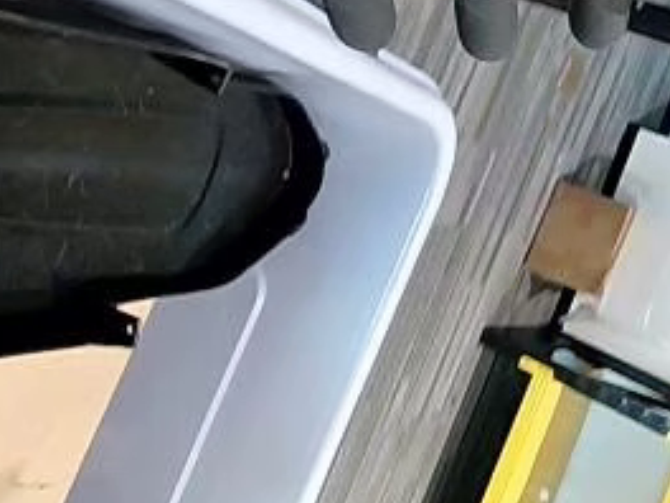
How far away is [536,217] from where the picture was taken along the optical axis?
5.161 ft

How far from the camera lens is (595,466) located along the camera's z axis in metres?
1.62

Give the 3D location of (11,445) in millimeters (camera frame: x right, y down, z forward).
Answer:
(-140, 87, 412)

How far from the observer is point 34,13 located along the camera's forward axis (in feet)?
1.00

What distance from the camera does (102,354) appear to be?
423 millimetres

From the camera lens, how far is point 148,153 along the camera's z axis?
385mm

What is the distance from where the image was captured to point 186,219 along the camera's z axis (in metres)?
0.42

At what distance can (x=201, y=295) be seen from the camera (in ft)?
1.55

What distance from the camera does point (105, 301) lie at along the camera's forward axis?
0.41 m

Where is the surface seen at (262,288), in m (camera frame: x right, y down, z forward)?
(-0.037, 0.020, 0.464)

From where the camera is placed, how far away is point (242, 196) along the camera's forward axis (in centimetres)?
43.7

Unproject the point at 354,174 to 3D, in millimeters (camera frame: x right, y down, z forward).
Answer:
(11, -43, 446)
